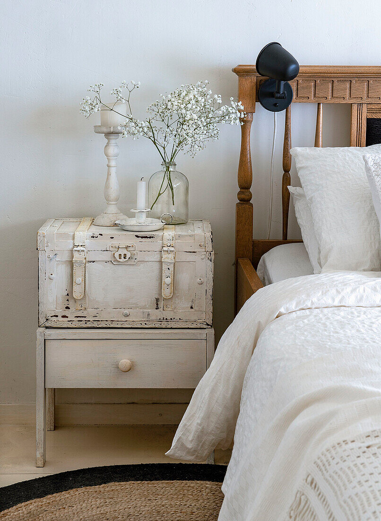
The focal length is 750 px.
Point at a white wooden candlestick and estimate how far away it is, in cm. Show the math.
Location: (111, 177)
Opposite edges: (110, 127), (110, 225)
Size in pixels = 225 − 127 = 98 px
True size ≈ 27.1 cm
Distance from the camera = focal length × true size / size in pixels = 750 × 27.1 / 98 = 207.4 cm
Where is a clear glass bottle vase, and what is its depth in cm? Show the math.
Location: (168, 194)
Opposite edges: (163, 161), (173, 223)
Size in pixels = √((173 − 163)² + (223 − 161)²) = 63 px
True size ≈ 17.5 cm
Distance from the camera = focal length × true size / size in pixels = 750 × 17.5 / 63 = 208.3 cm
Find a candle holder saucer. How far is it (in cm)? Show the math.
Location: (142, 225)
Opposite edges: (116, 224), (171, 221)
Size in pixels = √((171 − 116)² + (224 − 221)²) = 55 px
True size ≈ 14.8 cm
Distance from the camera = focal length × true size / size in pixels = 750 × 14.8 / 55 = 201.8 cm
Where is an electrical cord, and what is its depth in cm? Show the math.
Location: (271, 176)
Opposite edges: (268, 238), (275, 112)
Size in pixels = √((275 − 268)² + (238 − 112)²) = 126 px
True size ≈ 37.6 cm
Distance from the camera = focal length × true size / size in pixels = 750 × 37.6 / 126 = 223.8 cm
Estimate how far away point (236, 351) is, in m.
1.642
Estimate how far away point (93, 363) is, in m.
1.969
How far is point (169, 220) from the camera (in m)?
2.081
